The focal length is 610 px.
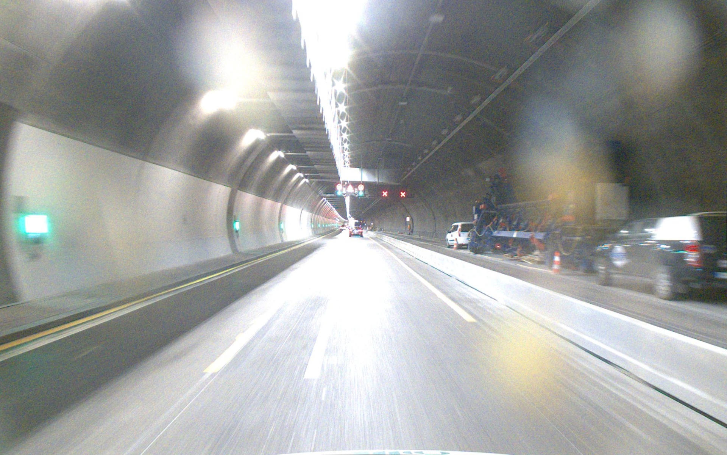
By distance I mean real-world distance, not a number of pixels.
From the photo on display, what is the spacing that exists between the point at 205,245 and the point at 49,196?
12.3 meters

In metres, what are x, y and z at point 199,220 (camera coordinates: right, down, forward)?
(-6.59, -0.14, 23.66)

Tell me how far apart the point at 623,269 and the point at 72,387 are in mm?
13941

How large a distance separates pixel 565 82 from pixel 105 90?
51.8 ft

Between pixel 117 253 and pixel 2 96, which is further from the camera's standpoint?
pixel 117 253

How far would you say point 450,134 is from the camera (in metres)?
39.0

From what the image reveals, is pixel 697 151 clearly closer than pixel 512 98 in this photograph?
Yes

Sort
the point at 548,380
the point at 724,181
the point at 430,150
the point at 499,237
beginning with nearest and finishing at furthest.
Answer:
the point at 548,380, the point at 724,181, the point at 499,237, the point at 430,150

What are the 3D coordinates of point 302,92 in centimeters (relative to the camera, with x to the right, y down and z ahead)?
(-204, -381, 1860)

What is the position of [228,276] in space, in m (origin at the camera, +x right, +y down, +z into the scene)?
(-4.21, 1.49, 18.18)

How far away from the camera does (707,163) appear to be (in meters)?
18.2

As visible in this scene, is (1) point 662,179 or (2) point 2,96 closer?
(2) point 2,96

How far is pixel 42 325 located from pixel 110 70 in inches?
231

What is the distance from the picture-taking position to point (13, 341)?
789 cm

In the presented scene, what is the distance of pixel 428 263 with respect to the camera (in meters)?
25.2

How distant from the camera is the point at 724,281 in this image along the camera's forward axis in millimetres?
12748

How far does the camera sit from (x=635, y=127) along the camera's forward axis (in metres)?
20.7

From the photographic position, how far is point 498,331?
918 cm

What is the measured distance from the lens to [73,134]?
12.5 meters

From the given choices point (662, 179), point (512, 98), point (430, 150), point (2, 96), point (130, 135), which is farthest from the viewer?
point (430, 150)

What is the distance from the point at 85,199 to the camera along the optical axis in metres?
13.6

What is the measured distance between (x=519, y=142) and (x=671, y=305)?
2018 cm

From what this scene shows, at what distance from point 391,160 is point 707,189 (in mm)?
40171
